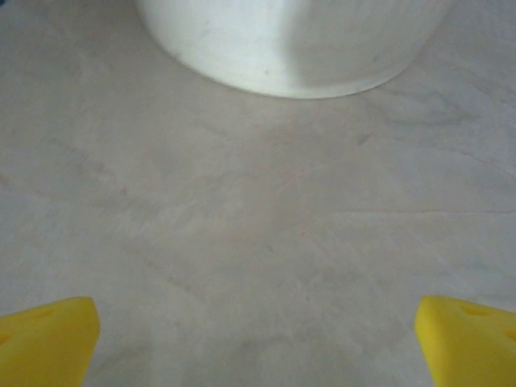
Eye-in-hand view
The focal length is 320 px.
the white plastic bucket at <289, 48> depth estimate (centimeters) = 16.2
